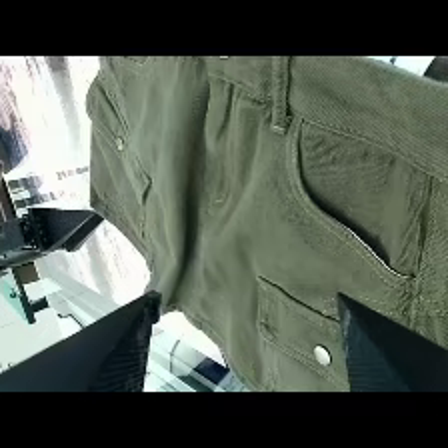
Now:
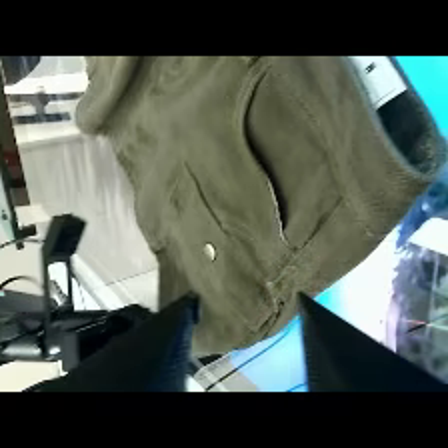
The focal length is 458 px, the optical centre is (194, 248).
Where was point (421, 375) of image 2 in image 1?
on the gripper
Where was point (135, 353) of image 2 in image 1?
on the gripper
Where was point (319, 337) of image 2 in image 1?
on the gripper
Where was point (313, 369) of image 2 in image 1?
on the gripper
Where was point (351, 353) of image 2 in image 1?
on the gripper
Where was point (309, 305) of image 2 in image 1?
on the gripper
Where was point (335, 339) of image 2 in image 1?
on the gripper
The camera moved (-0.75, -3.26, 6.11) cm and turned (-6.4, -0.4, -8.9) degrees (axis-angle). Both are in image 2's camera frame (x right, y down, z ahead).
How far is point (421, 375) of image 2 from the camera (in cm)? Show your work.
Same point in image 1: it moves with the camera, so can't triangulate
Depth ≈ 10.6 cm
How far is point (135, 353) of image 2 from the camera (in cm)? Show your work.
Same point in image 1: it moves with the camera, so can't triangulate
Depth ≈ 11.6 cm
